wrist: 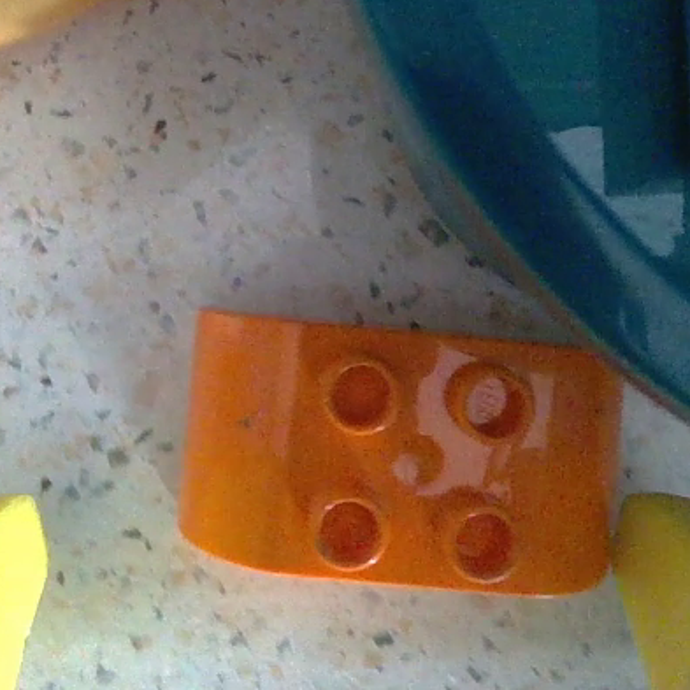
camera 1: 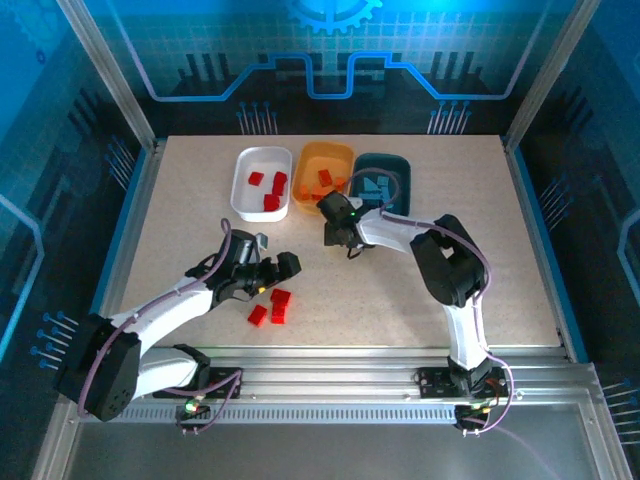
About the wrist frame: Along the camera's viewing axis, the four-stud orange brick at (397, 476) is 8.4 cm out.
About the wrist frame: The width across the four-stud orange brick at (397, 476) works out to 3.0 cm.
